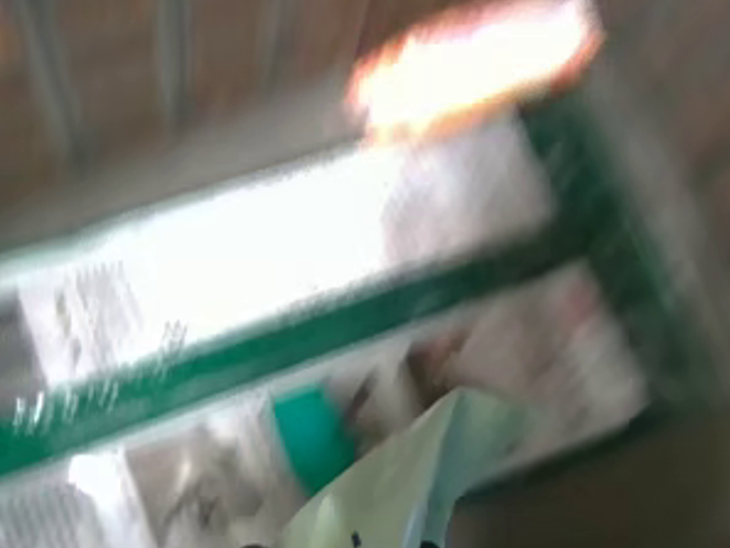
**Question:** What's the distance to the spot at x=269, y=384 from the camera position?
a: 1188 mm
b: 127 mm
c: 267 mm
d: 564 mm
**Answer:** c

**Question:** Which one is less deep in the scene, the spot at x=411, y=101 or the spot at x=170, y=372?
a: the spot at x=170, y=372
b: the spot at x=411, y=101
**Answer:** a

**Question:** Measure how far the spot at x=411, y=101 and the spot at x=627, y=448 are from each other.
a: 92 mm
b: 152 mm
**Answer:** b

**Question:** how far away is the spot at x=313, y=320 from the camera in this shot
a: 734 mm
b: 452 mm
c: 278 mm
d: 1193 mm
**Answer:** c

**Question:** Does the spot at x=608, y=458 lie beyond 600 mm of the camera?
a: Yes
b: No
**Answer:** b

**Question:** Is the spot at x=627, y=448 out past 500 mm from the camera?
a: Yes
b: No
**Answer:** b

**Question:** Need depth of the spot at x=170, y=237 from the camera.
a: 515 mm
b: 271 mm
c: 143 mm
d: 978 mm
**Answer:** b

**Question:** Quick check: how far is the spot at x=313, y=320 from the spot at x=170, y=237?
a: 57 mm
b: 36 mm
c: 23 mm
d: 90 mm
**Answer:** a

